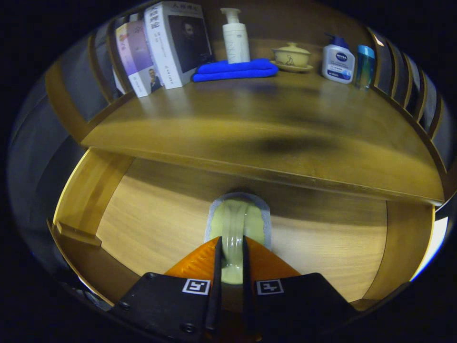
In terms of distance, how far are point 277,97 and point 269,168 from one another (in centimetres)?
11.1

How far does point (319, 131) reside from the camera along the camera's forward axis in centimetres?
10.1

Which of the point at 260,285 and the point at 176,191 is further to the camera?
the point at 176,191

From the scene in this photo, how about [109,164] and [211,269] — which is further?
[109,164]

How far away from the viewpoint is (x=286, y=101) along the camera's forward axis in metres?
0.136

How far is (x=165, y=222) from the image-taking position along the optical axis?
19.0 cm

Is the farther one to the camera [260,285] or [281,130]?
[281,130]

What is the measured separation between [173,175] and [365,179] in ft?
0.809

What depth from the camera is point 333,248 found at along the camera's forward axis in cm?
13.1

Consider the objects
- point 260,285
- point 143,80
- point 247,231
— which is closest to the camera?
point 260,285

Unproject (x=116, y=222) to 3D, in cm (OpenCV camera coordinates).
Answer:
(-18.9, 9.4, 19.7)

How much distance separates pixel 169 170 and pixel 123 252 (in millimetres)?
176

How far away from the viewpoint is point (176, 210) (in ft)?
0.654

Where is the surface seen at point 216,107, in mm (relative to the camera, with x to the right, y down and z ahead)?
(-12, -72, 142)

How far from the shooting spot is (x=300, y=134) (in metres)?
0.101

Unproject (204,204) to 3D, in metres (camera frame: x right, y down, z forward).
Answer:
(-0.033, 0.050, 0.201)

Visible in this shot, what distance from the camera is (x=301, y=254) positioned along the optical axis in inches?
5.32

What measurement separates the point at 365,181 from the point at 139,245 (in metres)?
0.260

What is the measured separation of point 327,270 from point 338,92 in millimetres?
269

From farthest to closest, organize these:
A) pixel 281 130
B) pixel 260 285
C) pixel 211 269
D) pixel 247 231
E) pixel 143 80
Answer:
pixel 143 80, pixel 247 231, pixel 281 130, pixel 211 269, pixel 260 285

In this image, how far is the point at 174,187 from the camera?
0.226 metres

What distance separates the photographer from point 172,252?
0.161 m

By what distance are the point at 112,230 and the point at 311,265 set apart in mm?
294
